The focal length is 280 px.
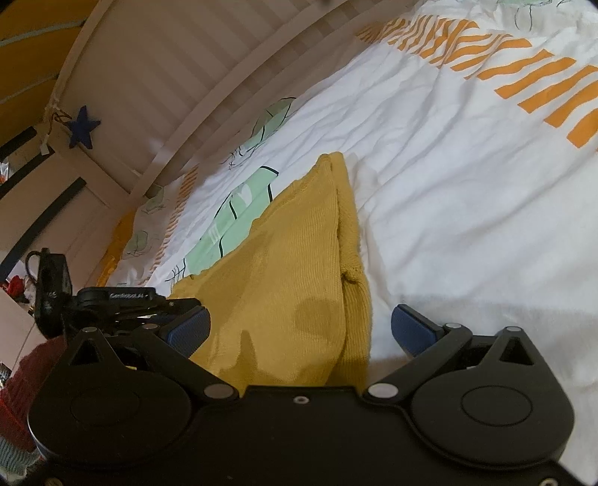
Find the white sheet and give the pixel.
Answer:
(467, 187)

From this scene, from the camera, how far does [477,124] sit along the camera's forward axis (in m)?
0.147

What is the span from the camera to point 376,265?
0.149m

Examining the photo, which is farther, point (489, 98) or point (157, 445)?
point (489, 98)

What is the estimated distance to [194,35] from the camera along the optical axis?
2.643 ft

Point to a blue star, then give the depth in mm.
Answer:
(83, 127), 989 mm

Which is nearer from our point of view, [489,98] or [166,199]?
[489,98]

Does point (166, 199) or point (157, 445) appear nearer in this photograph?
point (157, 445)

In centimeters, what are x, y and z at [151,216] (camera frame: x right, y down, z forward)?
(-60.4, -10.9, 99.4)

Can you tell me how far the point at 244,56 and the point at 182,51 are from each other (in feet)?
0.889

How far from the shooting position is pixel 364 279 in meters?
0.143

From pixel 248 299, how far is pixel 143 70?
1225 mm

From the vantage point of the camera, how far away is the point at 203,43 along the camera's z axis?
834 mm

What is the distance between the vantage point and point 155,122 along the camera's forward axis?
41.17 inches

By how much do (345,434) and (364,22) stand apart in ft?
3.392

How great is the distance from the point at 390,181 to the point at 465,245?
82 millimetres

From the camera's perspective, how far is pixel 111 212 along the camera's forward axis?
3.784 feet

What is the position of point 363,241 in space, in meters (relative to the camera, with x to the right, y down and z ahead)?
(0.037, -0.001, 0.169)

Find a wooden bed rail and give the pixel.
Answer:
[168, 67]

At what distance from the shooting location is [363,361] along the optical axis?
0.367 ft
